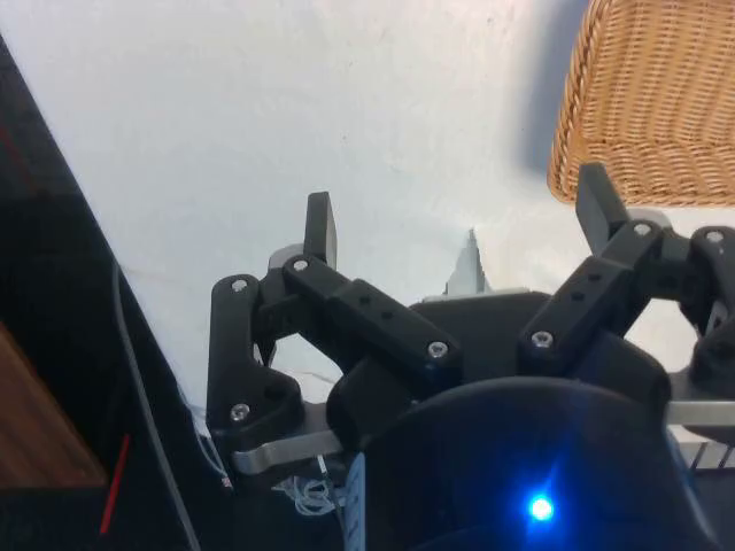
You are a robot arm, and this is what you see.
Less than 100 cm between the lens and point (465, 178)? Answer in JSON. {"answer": true}
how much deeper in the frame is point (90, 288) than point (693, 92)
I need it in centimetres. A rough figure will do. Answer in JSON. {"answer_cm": 109}
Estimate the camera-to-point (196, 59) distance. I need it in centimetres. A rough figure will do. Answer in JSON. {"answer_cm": 57}
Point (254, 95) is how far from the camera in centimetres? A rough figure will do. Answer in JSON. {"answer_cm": 60}
